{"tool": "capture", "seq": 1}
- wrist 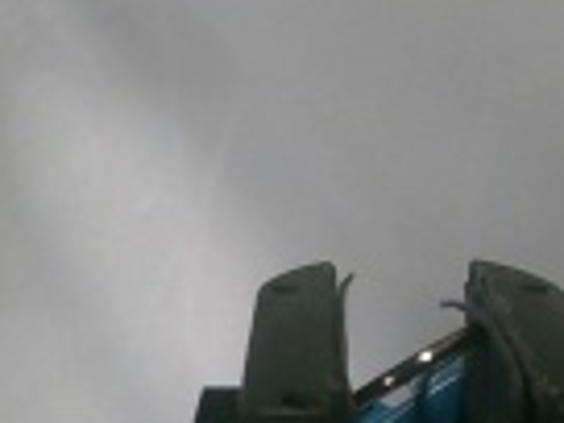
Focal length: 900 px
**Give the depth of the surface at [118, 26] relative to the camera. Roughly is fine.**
approximately 0.22 m

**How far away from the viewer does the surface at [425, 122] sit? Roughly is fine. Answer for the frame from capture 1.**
approximately 0.18 m

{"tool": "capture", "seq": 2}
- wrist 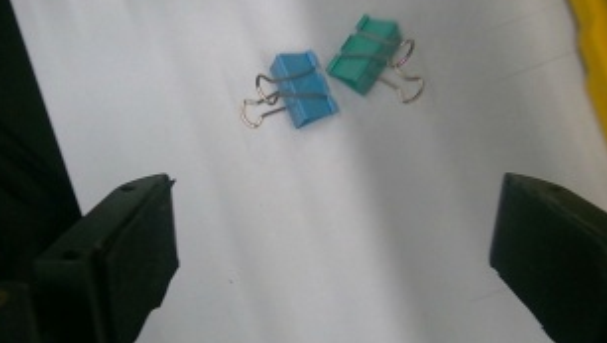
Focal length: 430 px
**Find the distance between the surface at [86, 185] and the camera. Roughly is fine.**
approximately 0.27 m

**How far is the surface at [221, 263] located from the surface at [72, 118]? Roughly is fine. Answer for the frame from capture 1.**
approximately 0.06 m

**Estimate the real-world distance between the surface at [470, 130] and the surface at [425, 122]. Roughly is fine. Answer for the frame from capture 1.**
approximately 0.01 m

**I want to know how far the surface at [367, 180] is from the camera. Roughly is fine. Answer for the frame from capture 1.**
approximately 0.17 m

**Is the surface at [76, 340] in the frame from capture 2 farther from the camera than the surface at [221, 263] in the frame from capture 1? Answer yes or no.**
no

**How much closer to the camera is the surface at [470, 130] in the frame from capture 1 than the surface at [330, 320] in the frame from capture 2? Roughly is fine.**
0.09 m

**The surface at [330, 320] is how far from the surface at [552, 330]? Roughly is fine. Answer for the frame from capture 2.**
approximately 0.20 m

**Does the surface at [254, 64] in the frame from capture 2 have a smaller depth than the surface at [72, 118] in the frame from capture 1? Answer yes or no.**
no

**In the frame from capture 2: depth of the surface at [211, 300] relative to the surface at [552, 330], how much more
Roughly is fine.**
approximately 0.19 m

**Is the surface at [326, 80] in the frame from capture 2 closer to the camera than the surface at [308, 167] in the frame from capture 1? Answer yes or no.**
no

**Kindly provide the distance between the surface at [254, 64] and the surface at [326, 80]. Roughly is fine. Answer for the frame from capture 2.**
approximately 0.05 m

